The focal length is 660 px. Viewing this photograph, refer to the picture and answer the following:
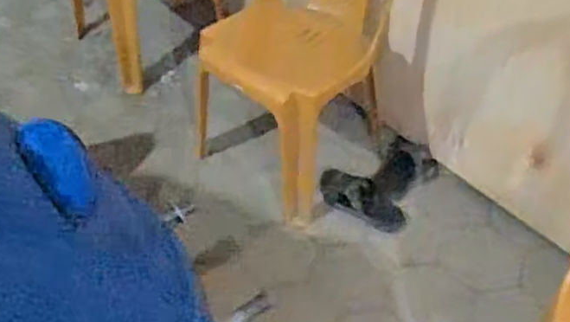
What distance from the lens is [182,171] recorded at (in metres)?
2.049

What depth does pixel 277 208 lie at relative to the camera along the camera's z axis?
191.2 cm

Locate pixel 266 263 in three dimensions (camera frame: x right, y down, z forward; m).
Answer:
(-0.048, 0.267, 1.713)

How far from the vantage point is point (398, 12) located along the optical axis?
168.6 centimetres

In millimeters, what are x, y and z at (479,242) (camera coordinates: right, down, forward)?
(501, 210, 1710)

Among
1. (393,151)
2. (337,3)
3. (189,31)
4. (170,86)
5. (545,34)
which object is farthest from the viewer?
(189,31)

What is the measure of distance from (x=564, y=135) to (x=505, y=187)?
9.07 inches

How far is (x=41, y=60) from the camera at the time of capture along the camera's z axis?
2202 millimetres

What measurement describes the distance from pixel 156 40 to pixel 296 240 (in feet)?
3.361

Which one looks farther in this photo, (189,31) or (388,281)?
(189,31)

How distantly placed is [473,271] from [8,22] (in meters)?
1.686

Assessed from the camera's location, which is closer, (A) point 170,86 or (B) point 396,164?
(B) point 396,164

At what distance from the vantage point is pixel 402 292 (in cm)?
160.3

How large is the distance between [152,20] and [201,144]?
66.1 cm

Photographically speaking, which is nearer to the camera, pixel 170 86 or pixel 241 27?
pixel 241 27

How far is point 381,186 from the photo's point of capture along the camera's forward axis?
182.1 centimetres

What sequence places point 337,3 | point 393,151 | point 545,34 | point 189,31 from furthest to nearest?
point 189,31 > point 393,151 > point 337,3 > point 545,34

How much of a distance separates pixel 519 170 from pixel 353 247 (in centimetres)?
46.4

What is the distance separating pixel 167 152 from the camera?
2.021 m

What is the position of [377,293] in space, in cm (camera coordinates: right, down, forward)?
(22.7, 32.6, 162.6)

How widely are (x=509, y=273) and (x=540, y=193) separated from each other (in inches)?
8.39

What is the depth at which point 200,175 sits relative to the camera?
78.65 inches

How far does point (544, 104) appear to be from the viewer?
1577mm
